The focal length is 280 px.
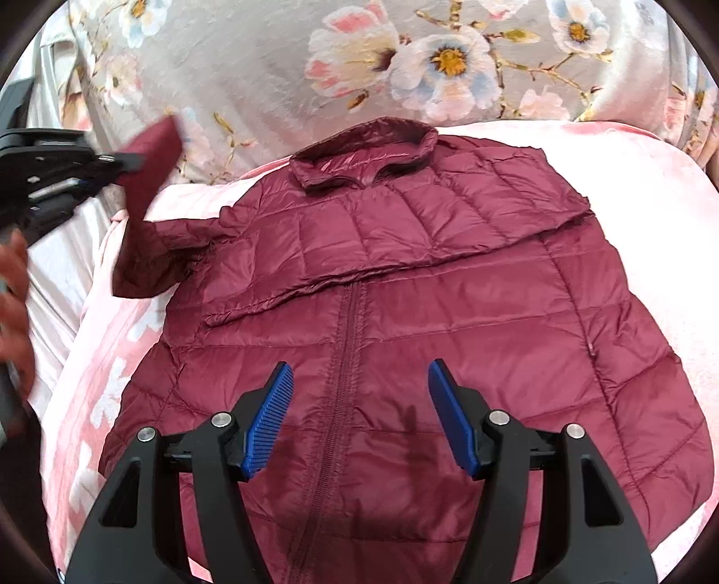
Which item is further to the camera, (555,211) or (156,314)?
(156,314)

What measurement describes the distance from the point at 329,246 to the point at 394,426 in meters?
0.199

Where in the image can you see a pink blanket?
[652, 189]

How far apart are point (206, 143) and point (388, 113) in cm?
41.8

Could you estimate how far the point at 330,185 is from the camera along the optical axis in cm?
38.4

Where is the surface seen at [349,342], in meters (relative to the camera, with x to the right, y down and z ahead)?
(-0.007, 0.037, 0.198)

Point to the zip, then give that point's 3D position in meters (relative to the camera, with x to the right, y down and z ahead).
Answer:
(346, 360), at (-0.009, 0.047, 0.187)

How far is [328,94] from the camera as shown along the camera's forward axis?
420mm

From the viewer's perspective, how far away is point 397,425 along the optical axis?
0.464 ft

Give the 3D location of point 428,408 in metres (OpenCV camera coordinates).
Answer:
(0.039, 0.066, 0.143)

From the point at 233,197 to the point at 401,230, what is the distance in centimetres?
40.1

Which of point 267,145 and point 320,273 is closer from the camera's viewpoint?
point 320,273

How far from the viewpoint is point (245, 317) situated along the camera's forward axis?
0.247 metres

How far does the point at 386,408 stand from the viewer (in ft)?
0.498

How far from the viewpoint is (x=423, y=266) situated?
22.9cm

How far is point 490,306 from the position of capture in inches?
7.07

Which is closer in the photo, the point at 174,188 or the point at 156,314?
the point at 156,314

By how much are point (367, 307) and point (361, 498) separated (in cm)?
14.0

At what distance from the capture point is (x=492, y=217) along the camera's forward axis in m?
0.244

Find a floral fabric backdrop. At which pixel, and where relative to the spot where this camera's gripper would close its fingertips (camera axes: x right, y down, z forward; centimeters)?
[315, 59], offset (-7.8, -44.3, 22.3)
